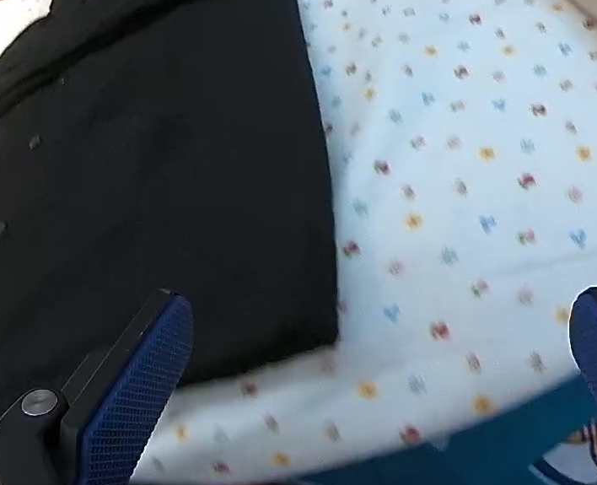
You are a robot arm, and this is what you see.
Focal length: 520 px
Looking at this photo, what's the depth of pixel (424, 194) in inches?
Answer: Approx. 9 in
Looking at this photo, what's the depth of pixel (154, 279) in inches?
Answer: Approx. 10 in
Looking at this photo, what's the depth of pixel (265, 182) in inches?
Answer: Approx. 10 in
Looking at this photo, what's the depth of pixel (8, 331) in inches?
Answer: Approx. 11 in
Looking at this photo, what's the depth of pixel (57, 377) in inches?
Answer: Approx. 10 in
Looking at this photo, what's the depth of pixel (181, 271) in inches?
Answer: Approx. 10 in
what depth is pixel (518, 371) at
Answer in inches.
Answer: Approx. 8 in
Using depth, how far is pixel (424, 194) from pixel (265, 182) in inches?
Answer: Approx. 3 in
